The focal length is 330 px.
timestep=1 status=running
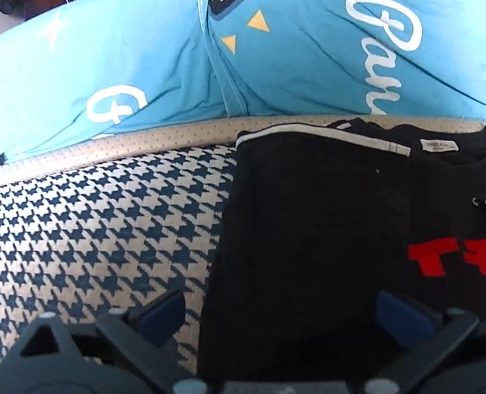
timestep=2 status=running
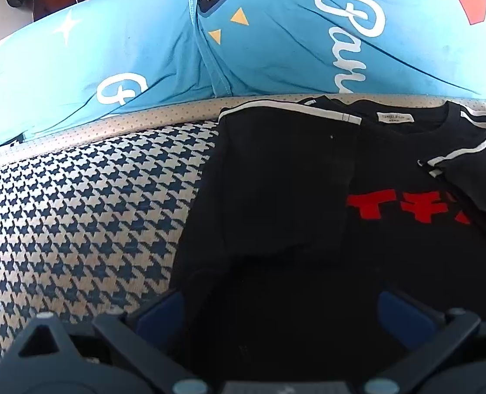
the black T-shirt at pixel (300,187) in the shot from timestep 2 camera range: 0.257 metres
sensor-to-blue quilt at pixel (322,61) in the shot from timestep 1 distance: 0.295 metres
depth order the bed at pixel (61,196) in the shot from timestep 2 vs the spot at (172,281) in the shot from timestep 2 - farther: the bed at pixel (61,196) in the shot from timestep 2
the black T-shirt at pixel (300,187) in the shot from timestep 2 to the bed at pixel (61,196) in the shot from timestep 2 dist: 0.250 metres
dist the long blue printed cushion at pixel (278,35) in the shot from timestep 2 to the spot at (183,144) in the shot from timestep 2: 0.164 metres
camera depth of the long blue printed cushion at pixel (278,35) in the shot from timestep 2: 0.339 metres
